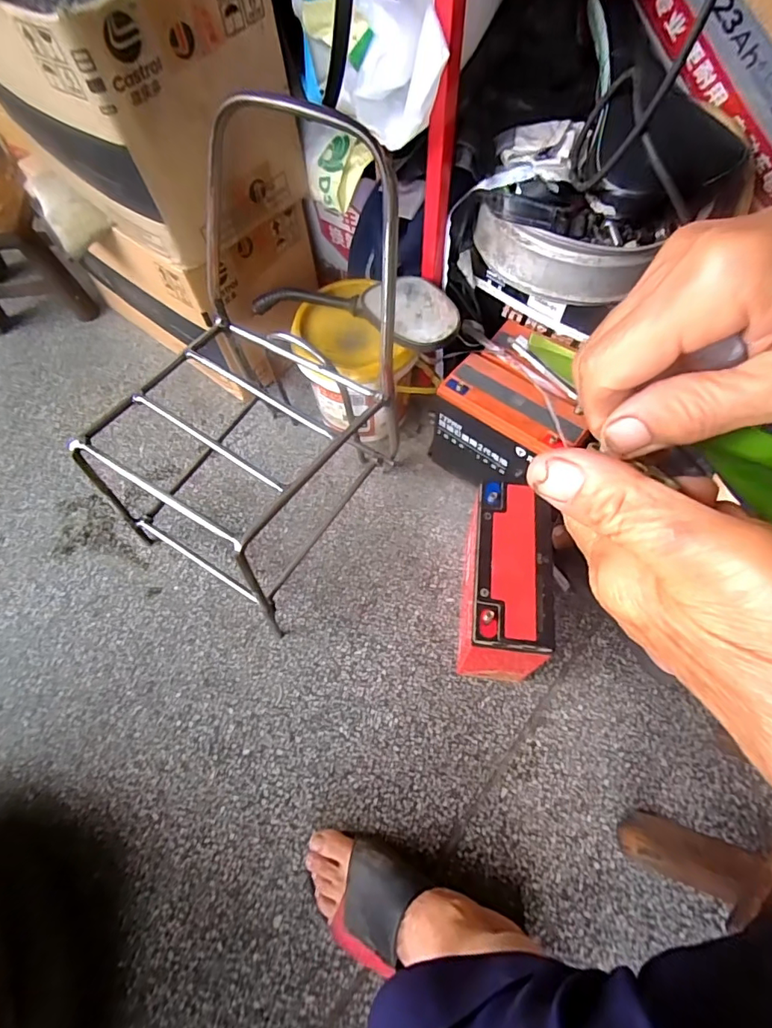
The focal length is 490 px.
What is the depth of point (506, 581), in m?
0.537
